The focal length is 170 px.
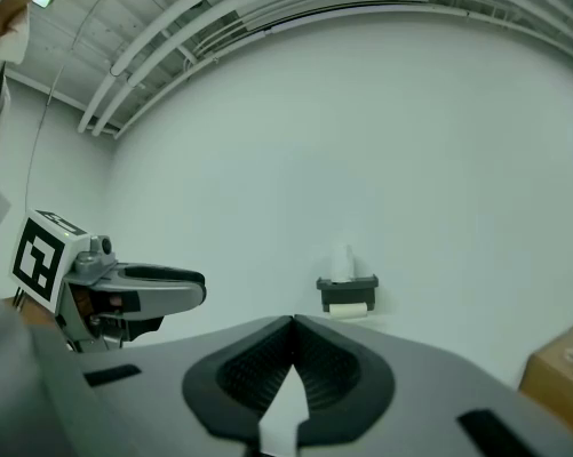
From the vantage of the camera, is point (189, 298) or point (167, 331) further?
point (167, 331)

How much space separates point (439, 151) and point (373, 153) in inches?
9.39

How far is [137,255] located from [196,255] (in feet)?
1.938

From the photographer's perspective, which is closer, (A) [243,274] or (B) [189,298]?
(B) [189,298]

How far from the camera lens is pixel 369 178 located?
512 millimetres

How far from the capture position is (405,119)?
48.4cm

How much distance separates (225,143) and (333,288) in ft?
2.455

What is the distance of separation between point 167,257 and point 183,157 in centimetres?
54.4

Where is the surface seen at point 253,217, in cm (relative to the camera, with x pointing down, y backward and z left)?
(-4.0, -63.5, 12.3)

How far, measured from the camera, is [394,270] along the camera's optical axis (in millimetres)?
457

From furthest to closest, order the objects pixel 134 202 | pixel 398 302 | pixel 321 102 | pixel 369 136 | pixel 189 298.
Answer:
pixel 134 202 > pixel 321 102 > pixel 369 136 > pixel 398 302 > pixel 189 298

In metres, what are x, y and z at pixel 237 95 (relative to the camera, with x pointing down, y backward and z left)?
(-0.700, -0.766, 0.263)

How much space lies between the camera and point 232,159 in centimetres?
70.5

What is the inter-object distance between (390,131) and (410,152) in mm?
101

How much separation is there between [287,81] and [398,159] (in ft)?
2.025

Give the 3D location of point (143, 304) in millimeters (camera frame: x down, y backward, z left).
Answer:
(63, -115, 121)

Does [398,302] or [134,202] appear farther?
[134,202]

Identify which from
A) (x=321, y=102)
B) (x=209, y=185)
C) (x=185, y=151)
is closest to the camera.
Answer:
(x=321, y=102)

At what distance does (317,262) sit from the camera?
540 mm

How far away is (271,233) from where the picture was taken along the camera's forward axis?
1.978 feet

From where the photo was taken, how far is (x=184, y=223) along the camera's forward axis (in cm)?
76.1

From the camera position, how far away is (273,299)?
574mm

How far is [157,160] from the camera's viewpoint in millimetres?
950
